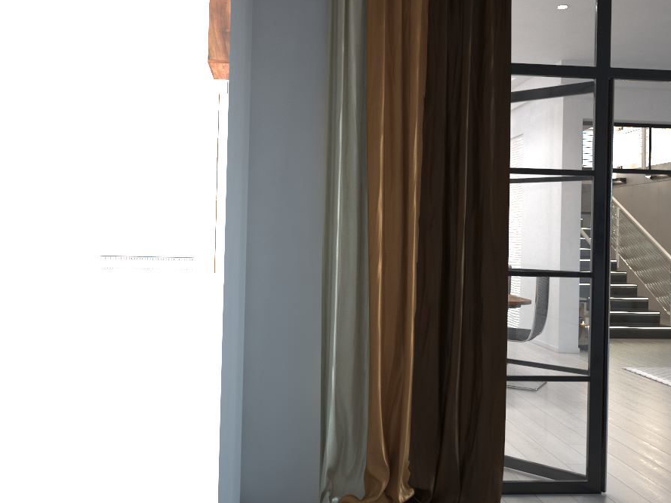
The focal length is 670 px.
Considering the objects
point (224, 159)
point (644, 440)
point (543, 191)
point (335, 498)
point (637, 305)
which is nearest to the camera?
point (335, 498)

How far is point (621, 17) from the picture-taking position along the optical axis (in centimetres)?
339

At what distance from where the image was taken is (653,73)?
340 cm

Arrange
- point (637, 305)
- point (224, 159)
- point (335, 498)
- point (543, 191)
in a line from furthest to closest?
1. point (637, 305)
2. point (224, 159)
3. point (543, 191)
4. point (335, 498)

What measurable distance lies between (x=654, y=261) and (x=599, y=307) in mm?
6953

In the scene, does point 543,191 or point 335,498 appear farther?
point 543,191

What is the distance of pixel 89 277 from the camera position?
1806 cm

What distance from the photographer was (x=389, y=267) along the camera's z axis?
299 cm

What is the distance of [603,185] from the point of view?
3386mm

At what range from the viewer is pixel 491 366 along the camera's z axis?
2918mm

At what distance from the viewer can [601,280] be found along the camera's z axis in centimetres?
340

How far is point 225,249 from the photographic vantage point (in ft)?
5.02

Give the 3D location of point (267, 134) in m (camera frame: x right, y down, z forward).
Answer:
(-0.31, -0.53, 3.00)

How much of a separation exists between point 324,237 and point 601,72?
1.67 m

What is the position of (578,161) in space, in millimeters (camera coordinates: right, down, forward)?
(1225, -453, 3382)

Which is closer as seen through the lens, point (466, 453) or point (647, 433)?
point (466, 453)

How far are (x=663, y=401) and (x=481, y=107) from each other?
369 cm

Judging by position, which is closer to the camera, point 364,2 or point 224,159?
point 364,2

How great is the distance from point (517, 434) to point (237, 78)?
7.82 ft

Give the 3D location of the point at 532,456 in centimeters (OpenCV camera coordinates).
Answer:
(98, 102, 339)

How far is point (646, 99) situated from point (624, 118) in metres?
0.35

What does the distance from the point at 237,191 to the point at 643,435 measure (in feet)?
12.0

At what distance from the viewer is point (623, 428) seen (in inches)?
182
